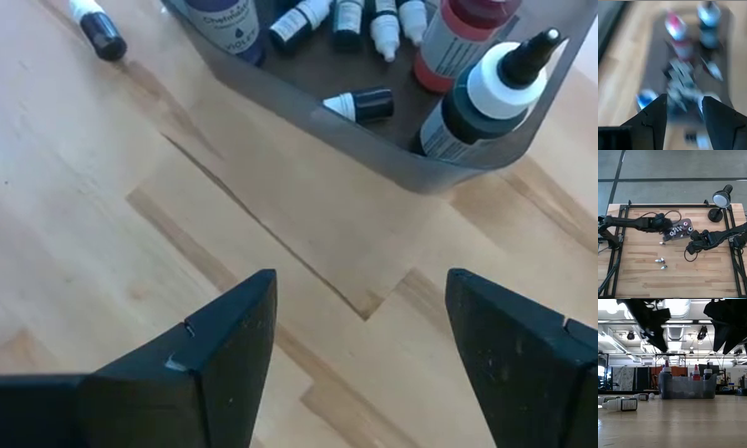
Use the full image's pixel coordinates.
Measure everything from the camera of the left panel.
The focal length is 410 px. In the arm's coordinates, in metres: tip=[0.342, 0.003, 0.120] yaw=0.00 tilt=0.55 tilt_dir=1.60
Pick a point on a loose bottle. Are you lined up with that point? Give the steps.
Loose bottle: at (100, 30)
Where the gripper would land: (355, 297)
Gap right in the picture ≈ -0.158 m
Gap up in the picture ≈ 0.162 m
Picture right, in the arm's axes = (cos(yaw), sin(yaw)) = (cos(0.00), sin(0.00)) = (1.000, 0.000)
Picture up, in the arm's axes = (-sin(yaw), cos(yaw)) = (0.000, 1.000)
Move = gap right × picture right + gap up × picture up = -0.158 × (1.000, 0.000) + 0.162 × (0.000, 1.000) = (-0.158, 0.162) m
Target = tip + move = (0.342, 0.003) + (-0.158, 0.162) = (0.184, 0.165) m
Length of the move = √((-0.158)² + 0.162²) = 0.226 m
Lined up (within 0.02 m)? 0.226 ≥ 0.02, so no
